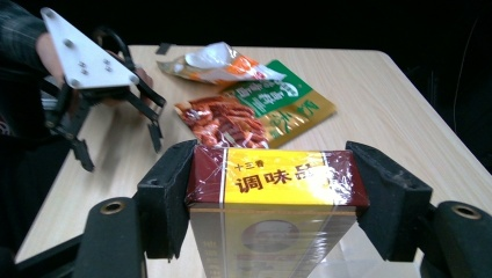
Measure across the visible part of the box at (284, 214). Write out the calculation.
Physical size ≈ 5.3 cm
Edges: (189, 210), (356, 217)
Size in the image = sqrt((356 - 189)^2 + (217 - 210)^2) = 167 px
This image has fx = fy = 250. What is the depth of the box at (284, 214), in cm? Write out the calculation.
Distance from the camera = focal length * physical size / size in the image = 250 * 5.3 / 167 = 7.9 cm
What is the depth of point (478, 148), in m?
1.130
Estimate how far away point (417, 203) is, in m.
0.065
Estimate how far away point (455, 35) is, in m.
1.110
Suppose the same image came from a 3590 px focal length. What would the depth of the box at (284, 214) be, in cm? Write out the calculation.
Distance from the camera = focal length * physical size / size in the image = 3590 * 5.3 / 167 = 113.9 cm
